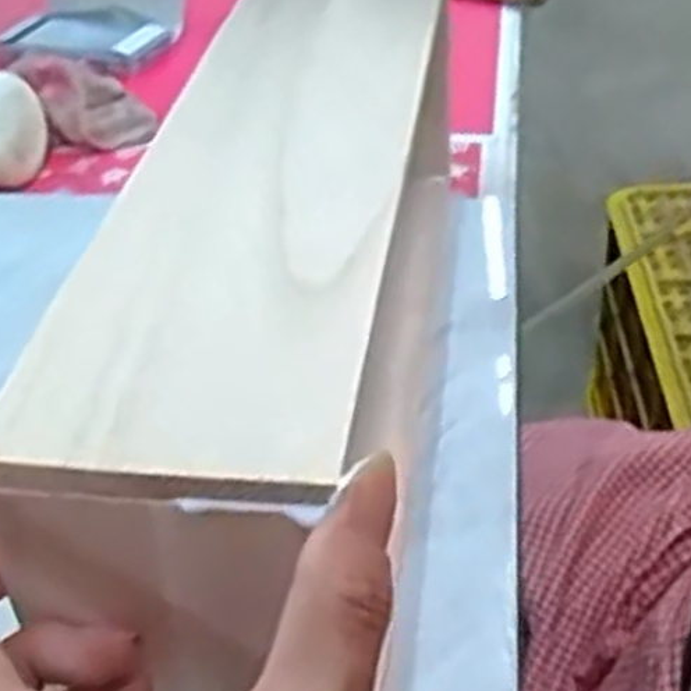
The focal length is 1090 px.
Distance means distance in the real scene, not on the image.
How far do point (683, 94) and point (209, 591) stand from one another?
2.16m

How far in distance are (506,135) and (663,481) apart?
234 mm

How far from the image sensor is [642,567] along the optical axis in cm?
46.0

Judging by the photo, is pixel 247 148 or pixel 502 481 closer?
pixel 247 148

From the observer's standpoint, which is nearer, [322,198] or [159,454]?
[159,454]

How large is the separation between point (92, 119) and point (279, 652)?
50.9 centimetres

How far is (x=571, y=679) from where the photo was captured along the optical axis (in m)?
0.45

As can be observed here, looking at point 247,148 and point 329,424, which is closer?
point 329,424

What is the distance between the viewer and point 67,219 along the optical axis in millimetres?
571

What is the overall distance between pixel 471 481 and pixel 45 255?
0.855 feet

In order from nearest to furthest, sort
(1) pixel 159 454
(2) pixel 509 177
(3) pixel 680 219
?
(1) pixel 159 454 → (2) pixel 509 177 → (3) pixel 680 219

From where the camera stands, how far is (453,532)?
0.39 m

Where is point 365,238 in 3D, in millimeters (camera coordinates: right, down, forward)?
(6, -31, 315)

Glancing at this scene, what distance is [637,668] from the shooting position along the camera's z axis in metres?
0.41

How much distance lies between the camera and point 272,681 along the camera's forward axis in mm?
225

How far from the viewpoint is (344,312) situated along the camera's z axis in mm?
285

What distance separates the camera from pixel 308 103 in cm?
39.4

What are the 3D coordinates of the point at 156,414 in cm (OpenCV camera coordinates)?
(-4.4, 1.6, 25.7)

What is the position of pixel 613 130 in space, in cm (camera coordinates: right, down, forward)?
(53.8, -43.2, 216.2)

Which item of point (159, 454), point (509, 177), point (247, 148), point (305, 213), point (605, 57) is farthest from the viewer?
point (605, 57)

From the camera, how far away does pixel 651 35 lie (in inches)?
89.24

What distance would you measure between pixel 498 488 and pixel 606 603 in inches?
3.75

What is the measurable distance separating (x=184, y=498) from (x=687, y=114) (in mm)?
2158
